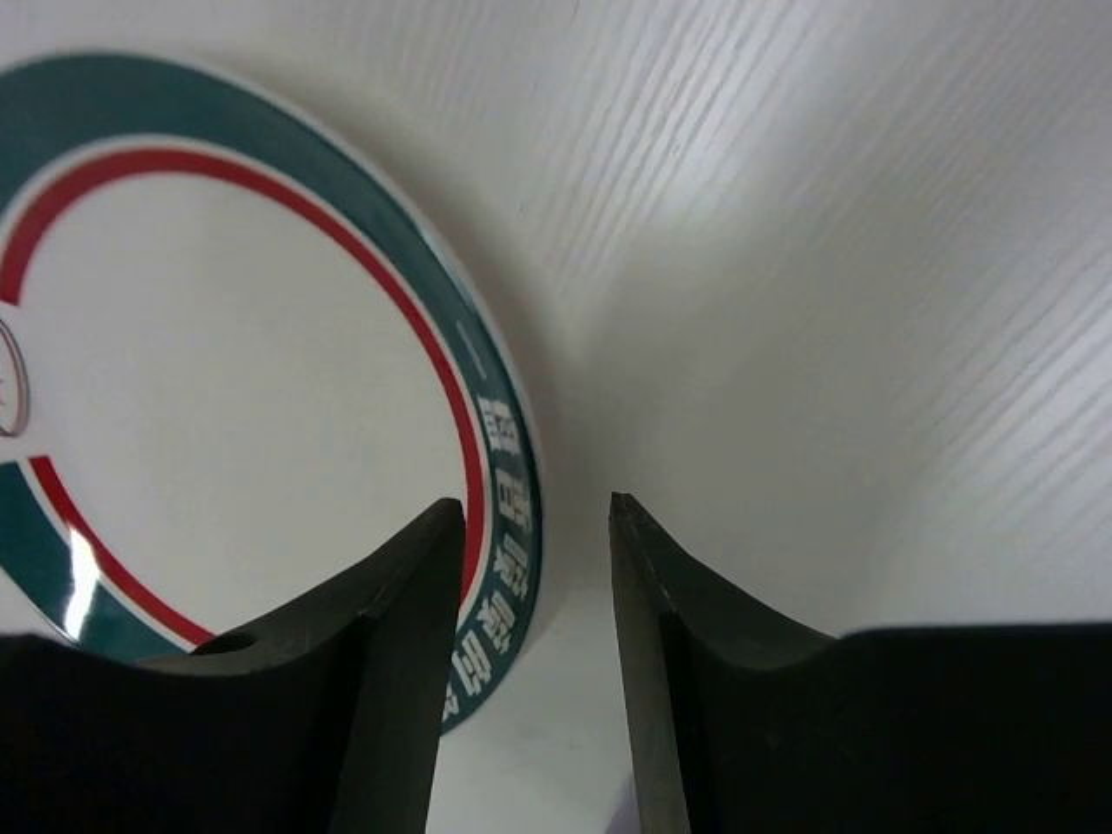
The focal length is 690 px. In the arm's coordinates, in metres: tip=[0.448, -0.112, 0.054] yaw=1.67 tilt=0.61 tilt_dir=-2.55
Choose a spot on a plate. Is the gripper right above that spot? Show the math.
Plate: pixel (252, 365)
Where the gripper would land: (575, 459)
Error right in the image: about -0.095 m
Error up in the image: about 0.018 m
Image right, in the arm's axes = (cos(yaw), sin(yaw)) = (cos(1.67), sin(1.67)) = (-0.099, 0.995)
Image up, in the arm's axes = (-sin(yaw), cos(yaw)) = (-0.995, -0.099)
Move = error right * image right + error up * image up = -0.095 * (-0.099, 0.995) + 0.018 * (-0.995, -0.099) = (-0.009, -0.096) m
New position = tip + move = (0.448, -0.112) + (-0.009, -0.096) = (0.439, -0.208) m
Distance to move = sqrt((-0.009)^2 + (-0.096)^2) = 0.096 m
Lined up (within 0.02 m)? 0.096 >= 0.02, so no
